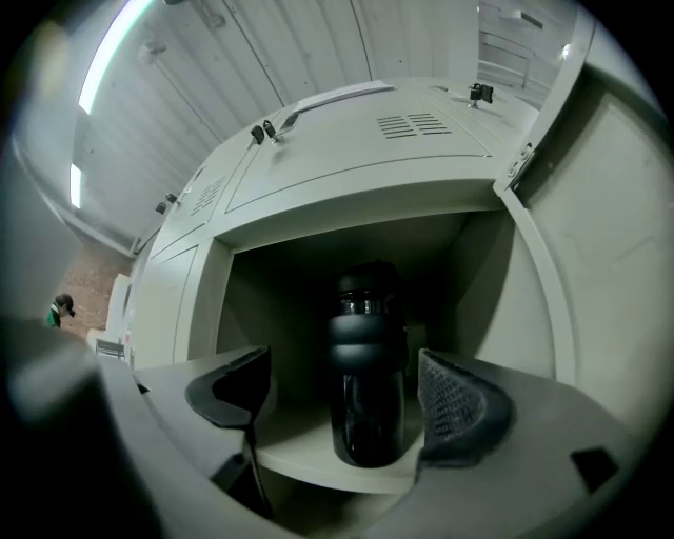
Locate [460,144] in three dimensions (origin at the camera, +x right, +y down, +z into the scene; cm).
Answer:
(10.8, -11.1, 9.9)

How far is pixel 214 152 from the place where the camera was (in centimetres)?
37.5

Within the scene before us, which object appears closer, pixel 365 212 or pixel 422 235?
pixel 365 212

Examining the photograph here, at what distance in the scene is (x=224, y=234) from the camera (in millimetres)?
134

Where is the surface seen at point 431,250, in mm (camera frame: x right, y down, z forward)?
(137, -30, 217)

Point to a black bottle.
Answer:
(367, 363)

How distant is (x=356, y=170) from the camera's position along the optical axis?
0.373ft

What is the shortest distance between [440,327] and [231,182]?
447 millimetres

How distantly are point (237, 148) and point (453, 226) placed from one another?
1.406ft

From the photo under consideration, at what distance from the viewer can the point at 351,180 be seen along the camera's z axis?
0.361 ft

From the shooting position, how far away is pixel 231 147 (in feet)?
0.965

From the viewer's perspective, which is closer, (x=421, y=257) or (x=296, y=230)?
(x=296, y=230)

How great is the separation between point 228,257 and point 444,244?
10.79 inches

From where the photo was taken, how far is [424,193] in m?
0.098

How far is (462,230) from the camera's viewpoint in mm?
173

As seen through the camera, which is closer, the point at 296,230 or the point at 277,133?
the point at 296,230

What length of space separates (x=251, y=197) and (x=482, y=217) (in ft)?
0.783

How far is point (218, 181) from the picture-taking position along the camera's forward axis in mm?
205
